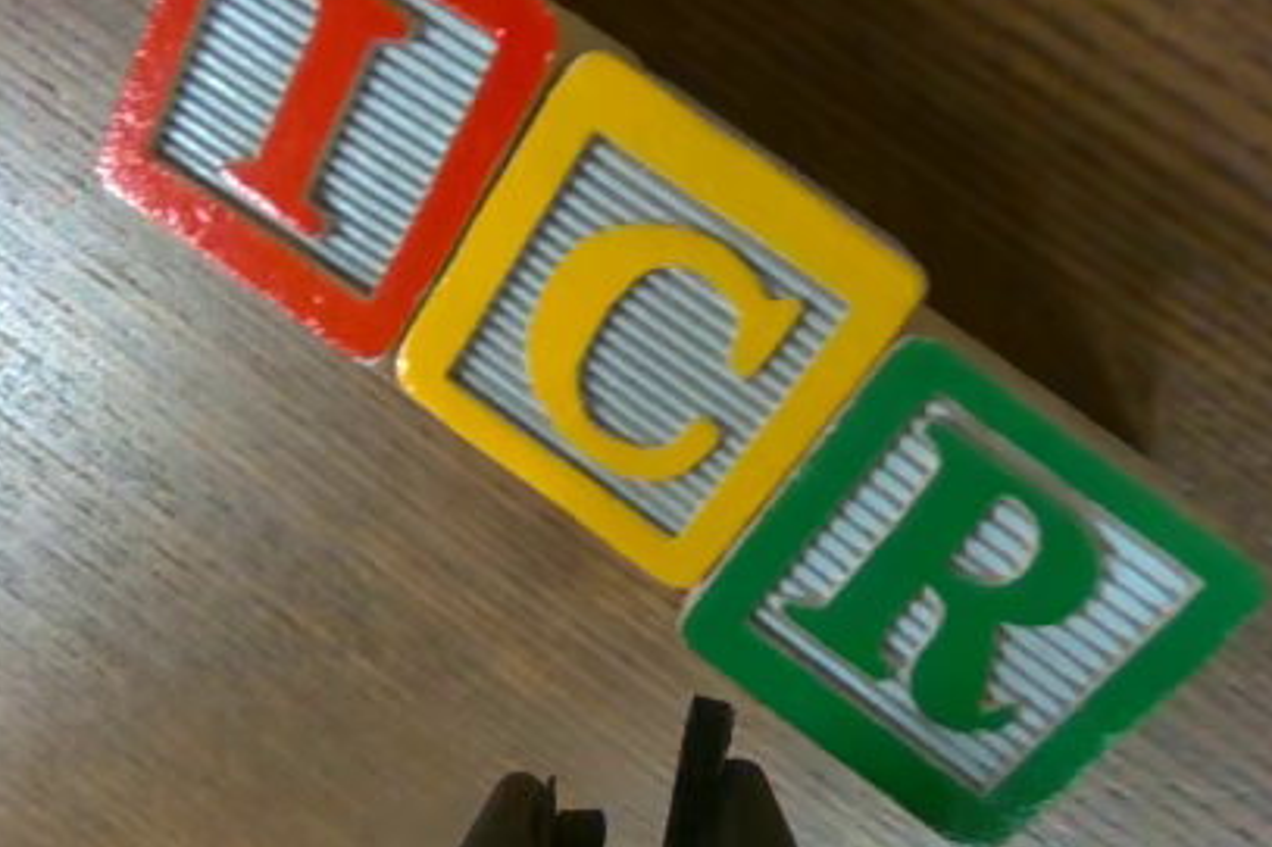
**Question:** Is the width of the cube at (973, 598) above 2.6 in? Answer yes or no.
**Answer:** no

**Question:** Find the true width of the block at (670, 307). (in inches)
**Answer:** Around 1.2 in, I'd say.

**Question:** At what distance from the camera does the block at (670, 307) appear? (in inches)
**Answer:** That's 2.9 in.

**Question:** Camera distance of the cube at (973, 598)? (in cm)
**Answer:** Somewhere near 7.2 cm.

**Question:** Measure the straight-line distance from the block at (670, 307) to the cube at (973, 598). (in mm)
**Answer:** Straight line: 30 mm.

